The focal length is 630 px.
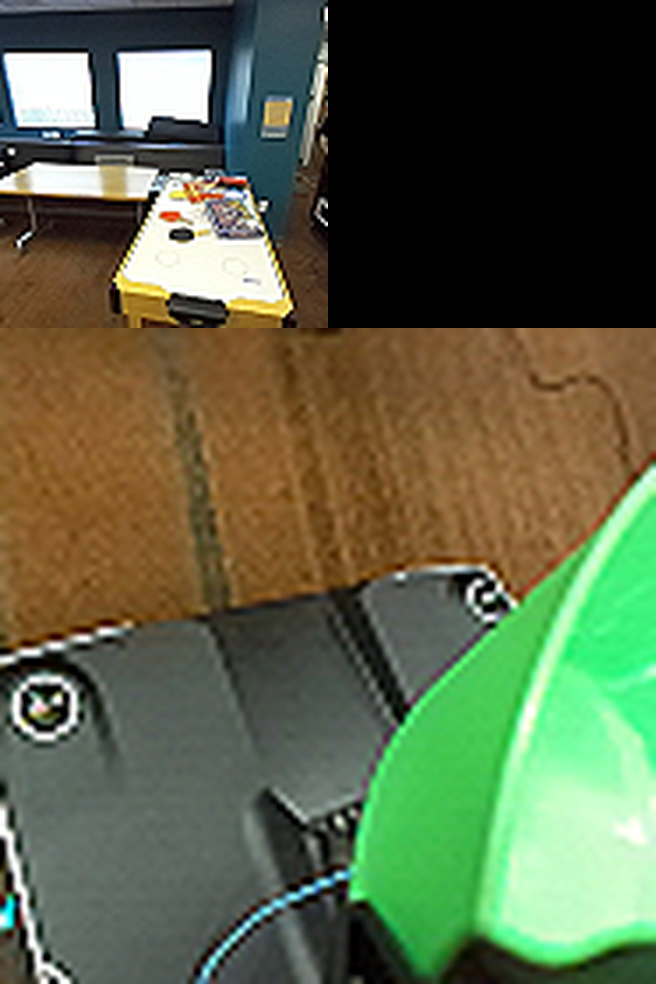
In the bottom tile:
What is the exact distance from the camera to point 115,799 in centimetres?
52.1

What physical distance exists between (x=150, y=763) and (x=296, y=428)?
2.493ft

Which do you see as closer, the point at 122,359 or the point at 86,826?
the point at 86,826

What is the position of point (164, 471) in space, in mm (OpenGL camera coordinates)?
(-253, 284, -954)

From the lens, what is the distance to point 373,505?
1165 mm

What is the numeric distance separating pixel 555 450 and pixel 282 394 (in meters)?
0.717

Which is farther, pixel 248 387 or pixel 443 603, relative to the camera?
pixel 248 387

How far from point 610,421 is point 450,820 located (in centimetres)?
176.3

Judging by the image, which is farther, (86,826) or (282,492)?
(282,492)

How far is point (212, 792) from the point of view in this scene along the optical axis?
558 millimetres

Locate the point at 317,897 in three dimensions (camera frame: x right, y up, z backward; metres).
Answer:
(-0.009, -0.197, -0.517)

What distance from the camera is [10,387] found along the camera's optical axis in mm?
856

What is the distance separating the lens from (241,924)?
0.515 m

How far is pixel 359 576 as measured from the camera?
110.7 cm

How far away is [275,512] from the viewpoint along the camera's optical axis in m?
1.045

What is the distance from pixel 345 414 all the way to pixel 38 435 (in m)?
0.561

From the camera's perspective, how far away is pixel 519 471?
141.7 centimetres

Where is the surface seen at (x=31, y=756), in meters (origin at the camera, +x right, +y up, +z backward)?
(-0.235, -0.080, -0.483)

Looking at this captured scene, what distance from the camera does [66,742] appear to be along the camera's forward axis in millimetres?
500

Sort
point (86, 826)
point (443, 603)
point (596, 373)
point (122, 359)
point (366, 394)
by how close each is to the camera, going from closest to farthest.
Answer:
point (86, 826) < point (443, 603) < point (122, 359) < point (366, 394) < point (596, 373)

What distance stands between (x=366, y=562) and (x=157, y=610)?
1.321 feet

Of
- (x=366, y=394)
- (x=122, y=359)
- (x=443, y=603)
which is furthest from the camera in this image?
(x=366, y=394)

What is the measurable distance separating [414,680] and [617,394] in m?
1.401
